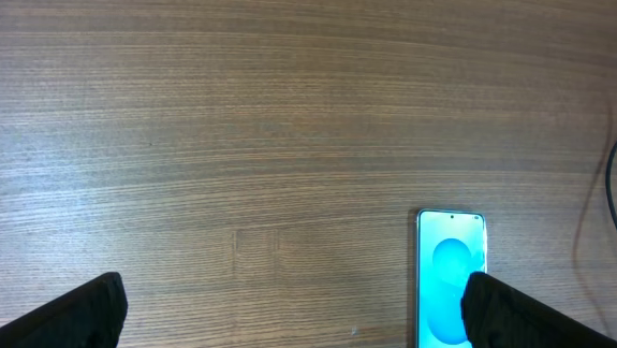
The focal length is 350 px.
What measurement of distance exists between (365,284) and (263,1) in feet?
0.950

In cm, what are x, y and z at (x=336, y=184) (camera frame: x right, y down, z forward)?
(2.6, 0.9, 33.0)

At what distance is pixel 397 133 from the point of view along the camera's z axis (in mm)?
350

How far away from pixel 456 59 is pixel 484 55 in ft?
0.117

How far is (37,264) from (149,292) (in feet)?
0.298

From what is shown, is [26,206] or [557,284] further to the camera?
[557,284]

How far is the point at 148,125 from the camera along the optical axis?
0.303m

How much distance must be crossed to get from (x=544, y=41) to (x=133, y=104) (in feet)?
1.474

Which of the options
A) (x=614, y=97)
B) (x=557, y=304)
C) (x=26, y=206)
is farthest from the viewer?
(x=614, y=97)

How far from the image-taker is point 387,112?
0.351 meters

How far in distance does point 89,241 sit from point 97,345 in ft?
0.781

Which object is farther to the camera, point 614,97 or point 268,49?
point 614,97

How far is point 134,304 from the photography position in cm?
28.0

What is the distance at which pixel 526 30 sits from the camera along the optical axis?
40.1 cm

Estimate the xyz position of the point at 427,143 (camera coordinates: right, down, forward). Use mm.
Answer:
(120, -31, 355)

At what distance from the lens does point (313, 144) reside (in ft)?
1.086

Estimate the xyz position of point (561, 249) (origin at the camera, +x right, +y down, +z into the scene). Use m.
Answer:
(0.263, 0.078, 0.368)

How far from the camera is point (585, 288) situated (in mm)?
367

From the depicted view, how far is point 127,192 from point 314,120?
0.180 metres

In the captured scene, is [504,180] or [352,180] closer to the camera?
[352,180]

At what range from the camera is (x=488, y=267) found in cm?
34.9

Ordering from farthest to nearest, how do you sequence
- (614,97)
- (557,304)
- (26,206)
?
(614,97)
(557,304)
(26,206)

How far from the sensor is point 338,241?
0.322 meters
